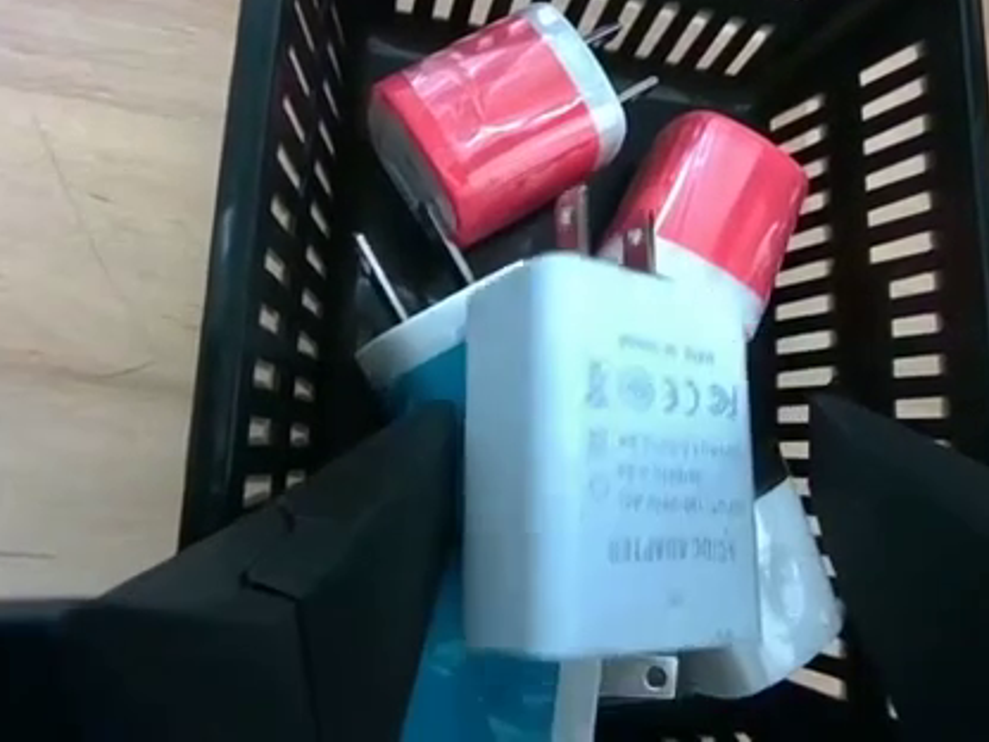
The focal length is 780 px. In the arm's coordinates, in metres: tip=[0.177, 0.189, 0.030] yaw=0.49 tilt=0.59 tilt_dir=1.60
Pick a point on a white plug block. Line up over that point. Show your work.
White plug block: pixel (605, 457)
Going straight down, the gripper lands at: (651, 441)
Gap right in the image ≈ -0.009 m
Gap up in the image ≈ -0.002 m
Image right, in the arm's axes = (cos(yaw), sin(yaw)) = (cos(0.49), sin(0.49)) = (0.882, 0.471)
Image up, in the arm's axes = (-sin(yaw), cos(yaw)) = (-0.471, 0.882)
Move = gap right × image right + gap up × image up = -0.009 × (0.882, 0.471) + (-0.002) × (-0.471, 0.882) = (-0.007, -0.006) m
Target = tip + move = (0.177, 0.189) + (-0.007, -0.006) = (0.170, 0.183) m
Distance to move = √((-0.007)² + (-0.006)²) = 0.009 m
Lined up already (within 0.02 m)? 0.009 < 0.02, so yes
